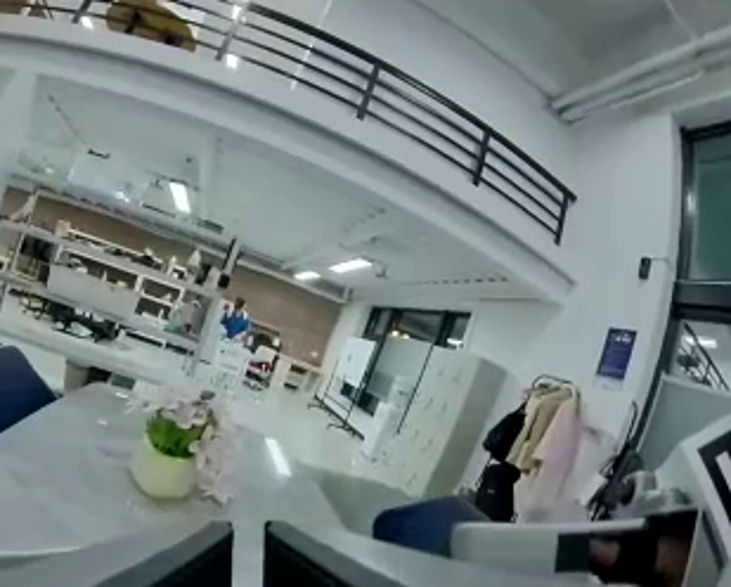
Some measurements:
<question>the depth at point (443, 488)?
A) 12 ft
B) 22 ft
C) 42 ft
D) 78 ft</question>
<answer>A) 12 ft</answer>
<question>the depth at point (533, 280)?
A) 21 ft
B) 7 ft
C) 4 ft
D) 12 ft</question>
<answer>D) 12 ft</answer>
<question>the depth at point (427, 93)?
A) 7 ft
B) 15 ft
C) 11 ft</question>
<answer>C) 11 ft</answer>
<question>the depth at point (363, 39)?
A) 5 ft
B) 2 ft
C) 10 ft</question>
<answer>C) 10 ft</answer>
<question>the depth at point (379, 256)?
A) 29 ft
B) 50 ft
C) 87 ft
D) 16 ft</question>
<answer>D) 16 ft</answer>
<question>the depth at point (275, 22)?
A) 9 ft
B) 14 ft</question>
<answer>A) 9 ft</answer>
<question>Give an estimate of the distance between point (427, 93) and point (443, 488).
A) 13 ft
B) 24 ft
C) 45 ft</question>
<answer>A) 13 ft</answer>
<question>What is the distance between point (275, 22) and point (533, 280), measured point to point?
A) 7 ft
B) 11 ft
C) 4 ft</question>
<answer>B) 11 ft</answer>
